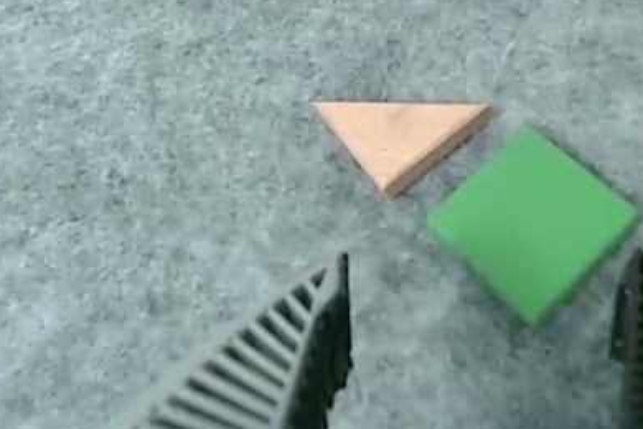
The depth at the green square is 16.5 cm.
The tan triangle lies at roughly 18.7 cm from the camera.
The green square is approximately 3.4 cm in width.
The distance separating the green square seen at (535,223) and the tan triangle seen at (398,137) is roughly 4.3 cm.
